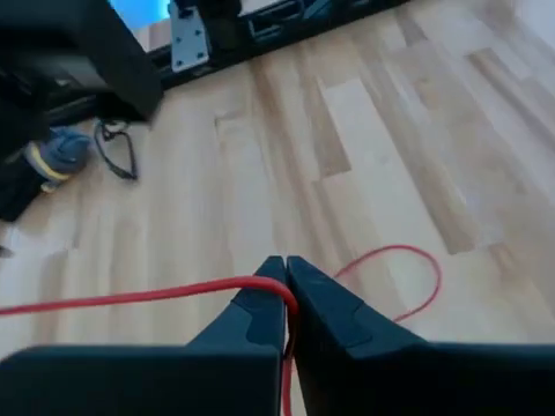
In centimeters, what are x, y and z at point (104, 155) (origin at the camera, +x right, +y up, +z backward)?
(-20.8, 6.3, -43.8)

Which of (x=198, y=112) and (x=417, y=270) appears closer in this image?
(x=417, y=270)

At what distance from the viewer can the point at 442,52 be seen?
0.43m

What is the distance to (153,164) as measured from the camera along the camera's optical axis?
0.45m

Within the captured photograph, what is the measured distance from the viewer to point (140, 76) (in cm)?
12.9

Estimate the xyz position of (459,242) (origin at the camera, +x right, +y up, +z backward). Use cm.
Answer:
(14.7, -2.8, -31.2)

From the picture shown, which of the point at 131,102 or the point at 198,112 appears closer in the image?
the point at 131,102

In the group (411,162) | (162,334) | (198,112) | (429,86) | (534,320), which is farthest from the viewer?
(198,112)

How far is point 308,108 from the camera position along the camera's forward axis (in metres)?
0.43

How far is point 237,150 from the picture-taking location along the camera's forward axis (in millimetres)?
427

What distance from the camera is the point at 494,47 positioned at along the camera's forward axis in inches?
16.12

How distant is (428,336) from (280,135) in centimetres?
25.1

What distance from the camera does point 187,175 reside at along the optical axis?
42.7 cm

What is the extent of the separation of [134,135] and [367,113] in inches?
11.69

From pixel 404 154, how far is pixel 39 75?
12.56 inches

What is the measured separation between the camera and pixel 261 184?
0.39 metres

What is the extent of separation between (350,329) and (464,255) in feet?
0.91

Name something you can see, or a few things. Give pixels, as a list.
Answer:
- red wire (91, 303)
